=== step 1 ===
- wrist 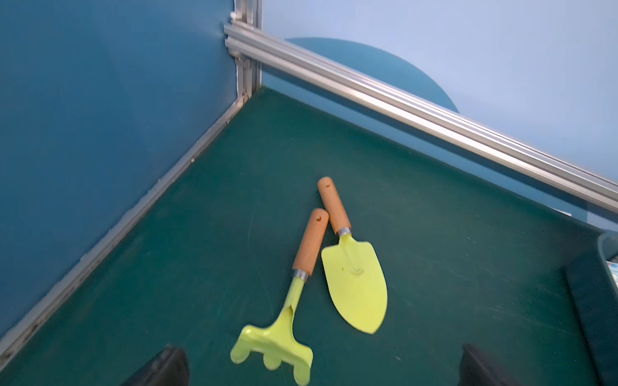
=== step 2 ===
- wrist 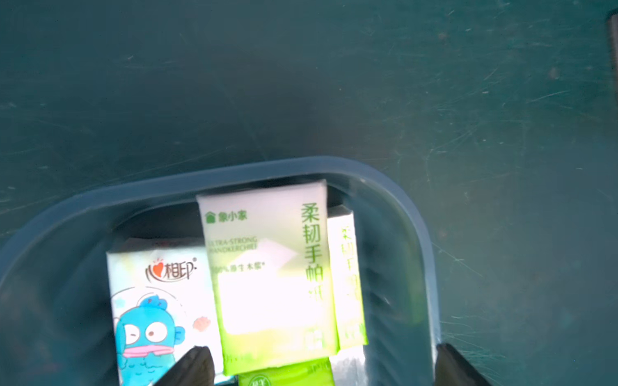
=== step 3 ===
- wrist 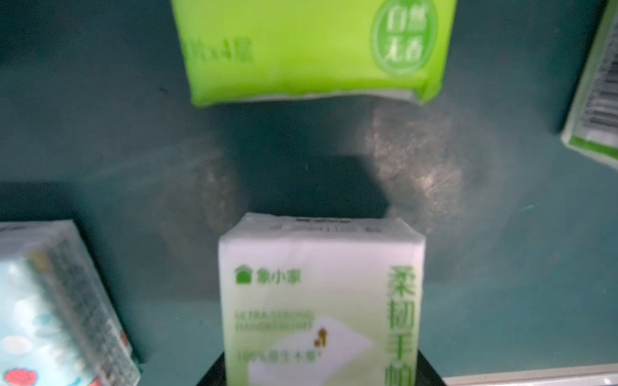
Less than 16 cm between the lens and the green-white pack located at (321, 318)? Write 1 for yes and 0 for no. 1
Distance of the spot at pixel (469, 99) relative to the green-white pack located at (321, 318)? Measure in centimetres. 7.1
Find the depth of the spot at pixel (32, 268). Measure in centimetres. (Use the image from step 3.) 8.1
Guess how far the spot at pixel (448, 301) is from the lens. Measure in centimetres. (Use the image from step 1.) 31.7
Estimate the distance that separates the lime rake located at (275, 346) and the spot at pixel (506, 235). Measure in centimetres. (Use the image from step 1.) 35.4
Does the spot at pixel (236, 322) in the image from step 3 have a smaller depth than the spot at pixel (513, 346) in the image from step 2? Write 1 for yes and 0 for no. 1
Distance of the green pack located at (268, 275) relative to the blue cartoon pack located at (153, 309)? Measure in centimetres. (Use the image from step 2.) 6.6
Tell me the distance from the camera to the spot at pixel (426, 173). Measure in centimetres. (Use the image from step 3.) 9.0
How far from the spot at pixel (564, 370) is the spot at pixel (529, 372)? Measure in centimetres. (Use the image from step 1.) 4.8
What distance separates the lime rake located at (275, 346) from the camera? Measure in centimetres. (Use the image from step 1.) 25.7
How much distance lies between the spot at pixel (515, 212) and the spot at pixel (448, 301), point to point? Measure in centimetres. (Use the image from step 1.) 21.3
